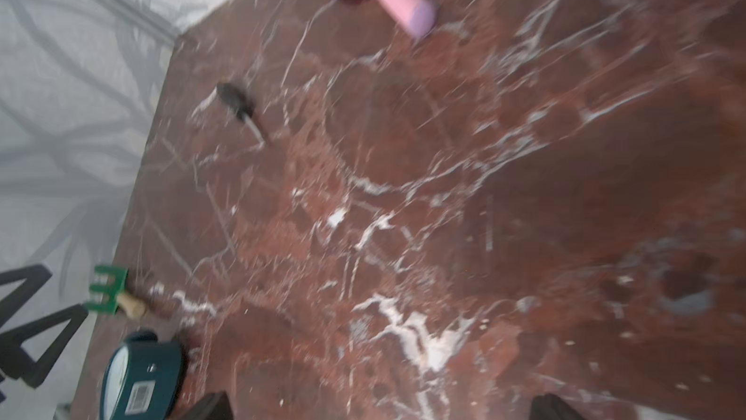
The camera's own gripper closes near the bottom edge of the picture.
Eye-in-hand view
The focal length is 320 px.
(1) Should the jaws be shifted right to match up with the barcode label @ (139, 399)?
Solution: No
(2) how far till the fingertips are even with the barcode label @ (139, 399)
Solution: Roughly 6.3 in ahead of the tips.
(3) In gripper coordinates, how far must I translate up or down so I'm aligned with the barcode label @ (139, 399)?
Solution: Shift 8.6 in down.
